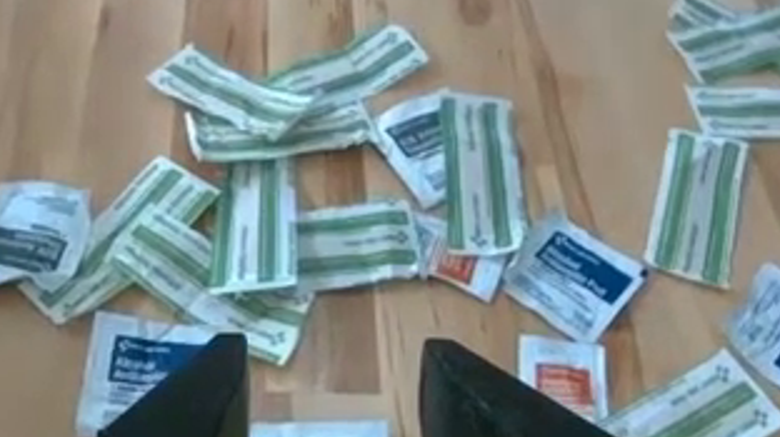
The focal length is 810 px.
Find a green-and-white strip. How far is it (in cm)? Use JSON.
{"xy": [703, 161], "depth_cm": 37.1}
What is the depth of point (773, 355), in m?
0.316
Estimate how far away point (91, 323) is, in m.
0.320
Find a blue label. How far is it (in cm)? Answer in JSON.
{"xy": [563, 255], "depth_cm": 34.0}
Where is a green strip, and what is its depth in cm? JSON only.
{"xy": [736, 398], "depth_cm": 30.6}
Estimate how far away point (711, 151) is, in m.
0.374
